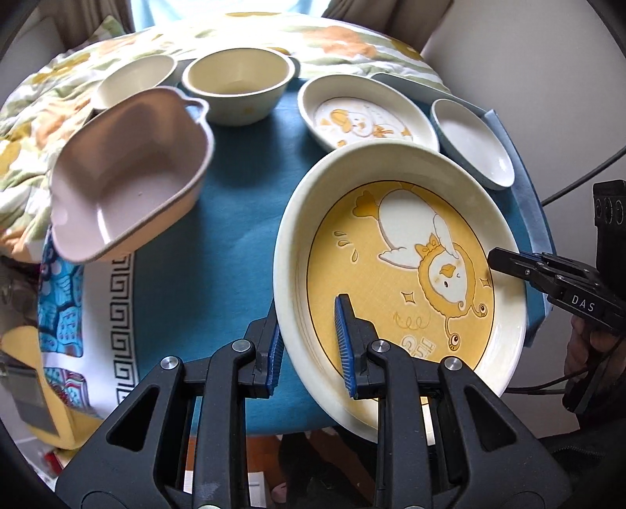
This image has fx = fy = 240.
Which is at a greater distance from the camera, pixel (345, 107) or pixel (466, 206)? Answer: Pixel (345, 107)
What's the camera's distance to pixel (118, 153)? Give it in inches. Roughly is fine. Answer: About 7in
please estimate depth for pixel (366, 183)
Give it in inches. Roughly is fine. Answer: About 6in
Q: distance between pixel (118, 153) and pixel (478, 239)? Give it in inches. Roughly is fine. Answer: About 14in
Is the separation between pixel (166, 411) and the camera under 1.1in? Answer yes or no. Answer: No
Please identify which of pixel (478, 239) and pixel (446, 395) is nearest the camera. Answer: Pixel (446, 395)
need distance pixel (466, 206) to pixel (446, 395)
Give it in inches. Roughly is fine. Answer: About 6in
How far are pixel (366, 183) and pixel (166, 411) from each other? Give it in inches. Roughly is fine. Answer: About 7in
